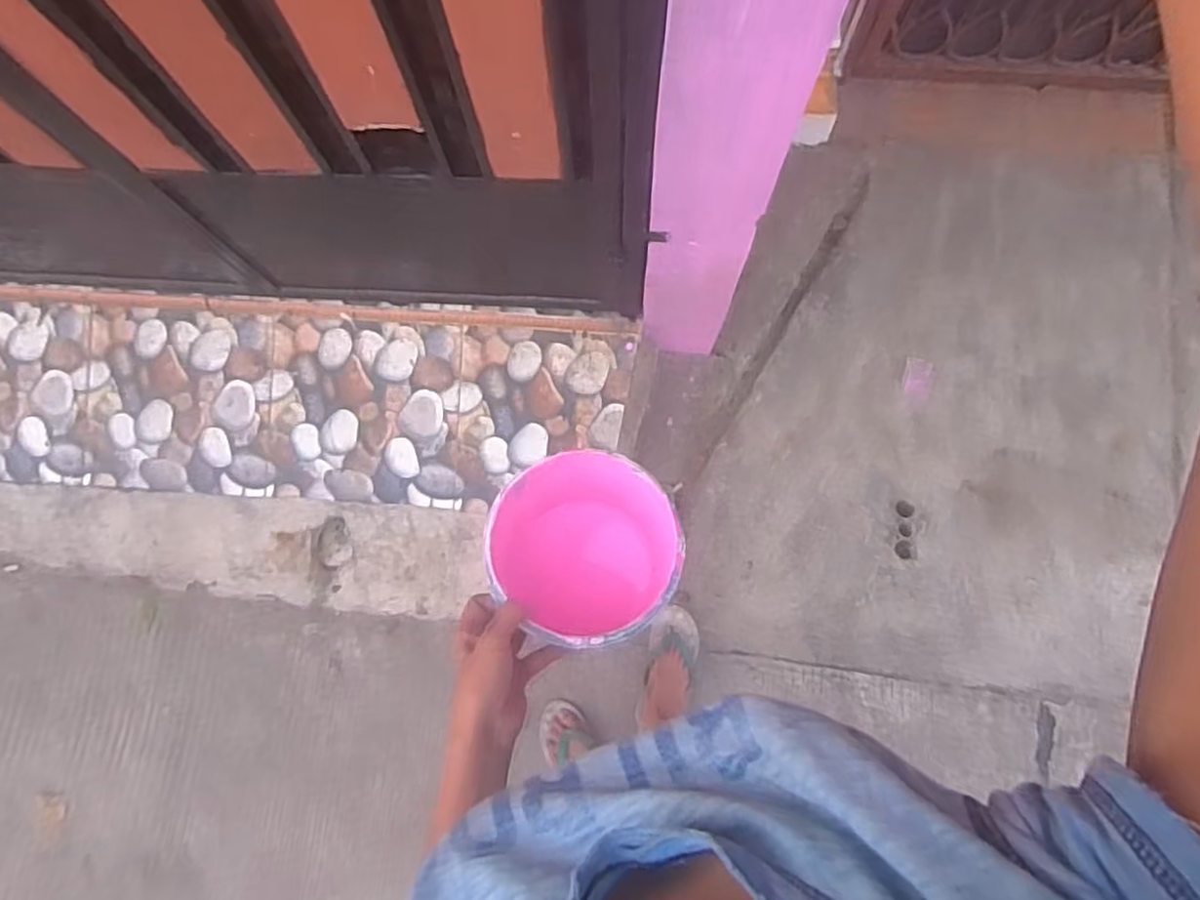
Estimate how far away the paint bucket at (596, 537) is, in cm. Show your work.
Opposite edges: (483, 548), (684, 548)
True size ~ 19.5 cm
Size in the image = 684 - 483 = 201 px
Focal length ~ 700 px
Depth = focal length * true size / size in the image = 700 * 19.5 / 201 = 67.9 cm
